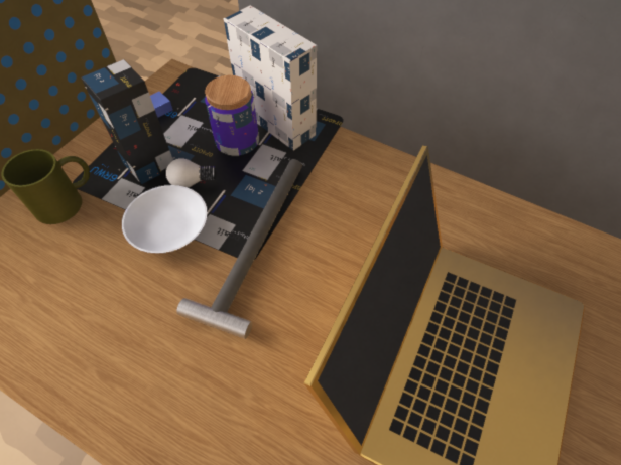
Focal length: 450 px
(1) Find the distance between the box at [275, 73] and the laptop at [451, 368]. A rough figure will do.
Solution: 55 cm.
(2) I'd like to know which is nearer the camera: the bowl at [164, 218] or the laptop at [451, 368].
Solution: The laptop.
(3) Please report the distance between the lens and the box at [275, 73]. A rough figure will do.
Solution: 77 cm.
